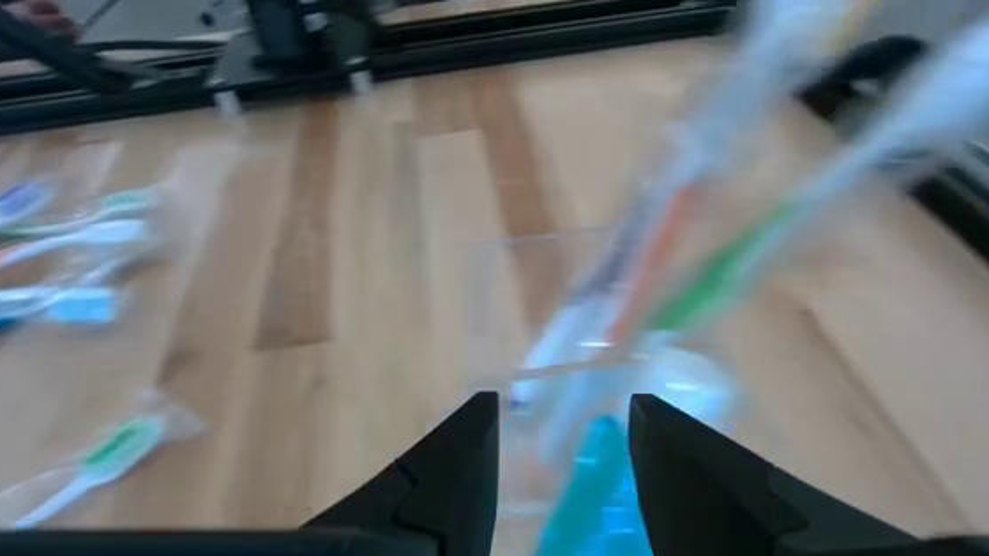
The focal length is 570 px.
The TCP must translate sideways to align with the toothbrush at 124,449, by 166 mm to the left.
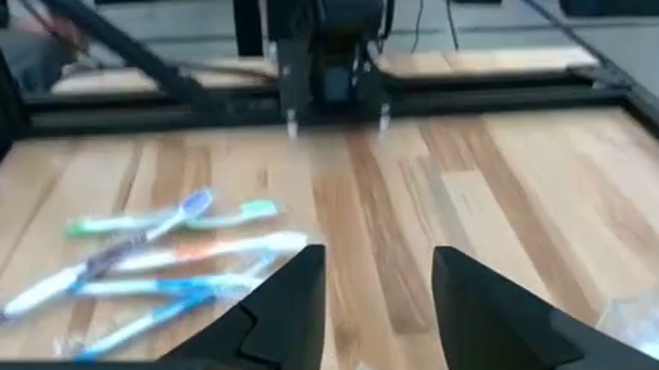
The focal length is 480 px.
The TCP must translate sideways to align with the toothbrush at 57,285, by 221 mm to the left.
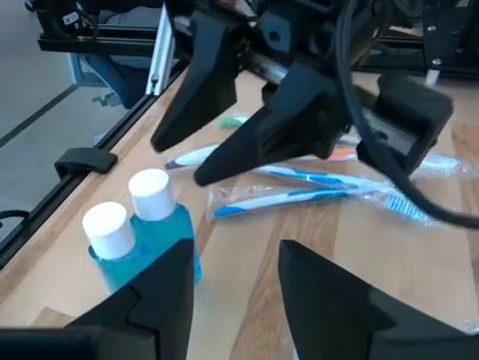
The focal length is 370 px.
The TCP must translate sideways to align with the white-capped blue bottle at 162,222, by 33 mm to the left.
